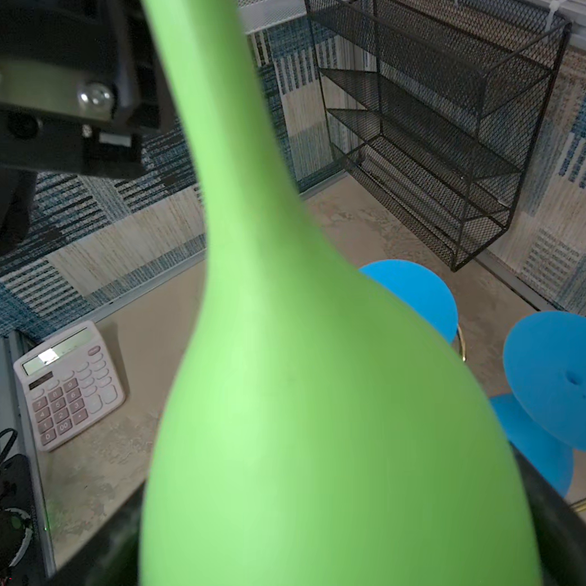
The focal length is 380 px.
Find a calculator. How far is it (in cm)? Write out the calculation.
Pixel: (67, 373)
Opposite edges: (47, 339), (85, 428)
Span in pixels = √((85 - 47)² + (428 - 339)²) = 97 px
Real span ≈ 15.1 cm
Distance = focal length · real span / span in pixels = 380 · 15.1 / 97 = 59.2 cm
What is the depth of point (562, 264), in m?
0.58
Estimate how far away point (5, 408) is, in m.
0.57
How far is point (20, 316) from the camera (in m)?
0.66
